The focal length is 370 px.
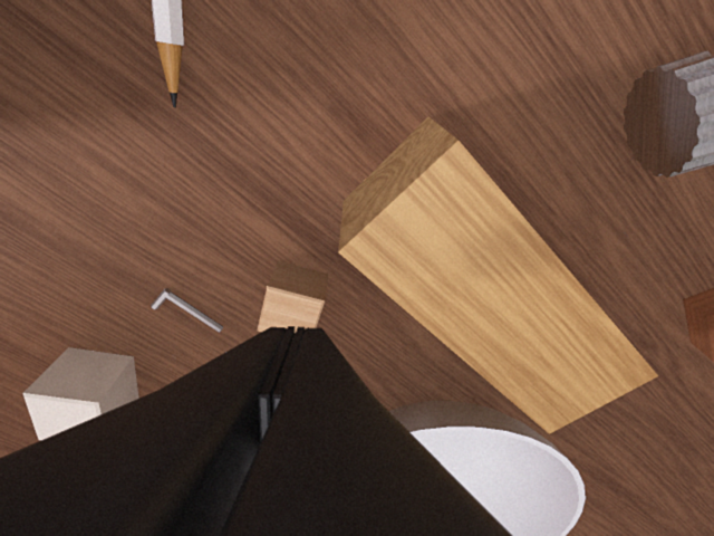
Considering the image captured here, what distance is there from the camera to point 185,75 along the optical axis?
0.142 m

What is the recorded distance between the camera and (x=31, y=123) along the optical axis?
151mm

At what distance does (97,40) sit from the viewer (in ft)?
0.449

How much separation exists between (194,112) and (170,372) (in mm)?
148

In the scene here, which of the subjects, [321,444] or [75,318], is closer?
[321,444]

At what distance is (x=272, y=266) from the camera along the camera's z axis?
183 mm

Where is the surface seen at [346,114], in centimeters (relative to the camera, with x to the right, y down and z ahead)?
(-0.4, -6.2, 14.9)

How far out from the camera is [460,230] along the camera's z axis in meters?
0.118

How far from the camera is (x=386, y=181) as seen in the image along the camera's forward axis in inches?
5.26

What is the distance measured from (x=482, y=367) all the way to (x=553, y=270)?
47 millimetres

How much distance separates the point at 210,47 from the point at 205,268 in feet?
0.316

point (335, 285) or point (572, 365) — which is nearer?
point (572, 365)

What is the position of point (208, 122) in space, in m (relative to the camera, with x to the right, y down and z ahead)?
(-0.060, -0.059, 0.151)

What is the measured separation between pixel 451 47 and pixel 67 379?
235mm

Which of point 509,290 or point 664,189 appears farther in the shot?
point 664,189

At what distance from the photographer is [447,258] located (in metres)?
0.123

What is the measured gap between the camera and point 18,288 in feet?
0.623
